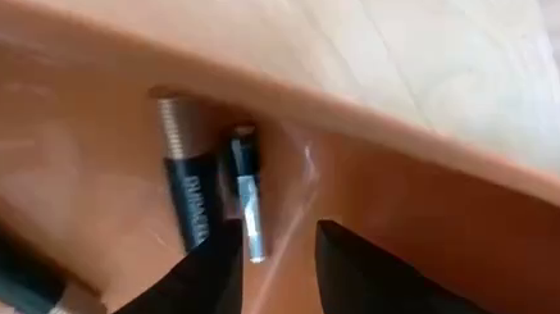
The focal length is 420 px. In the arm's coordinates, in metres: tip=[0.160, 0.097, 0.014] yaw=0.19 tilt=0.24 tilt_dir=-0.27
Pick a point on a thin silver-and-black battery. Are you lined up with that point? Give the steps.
Thin silver-and-black battery: pixel (245, 190)
Spot straight below the gripper: (256, 180)
Error right in the picture: about -0.004 m
Error up in the picture: about -0.002 m
Picture right, in the arm's axes = (cos(yaw), sin(yaw)) = (cos(0.19), sin(0.19)) = (0.982, 0.189)
Picture up, in the arm's axes = (-sin(yaw), cos(yaw)) = (-0.189, 0.982)
Move = error right * picture right + error up * picture up = -0.004 * (0.982, 0.189) + (-0.002) * (-0.189, 0.982) = (-0.004, -0.003) m
Target = tip + move = (0.160, 0.097) + (-0.004, -0.003) = (0.156, 0.094) m
Distance to move = sqrt((-0.004)^2 + (-0.003)^2) = 0.005 m
Lined up (within 0.02 m)? 0.005 < 0.02, so yes
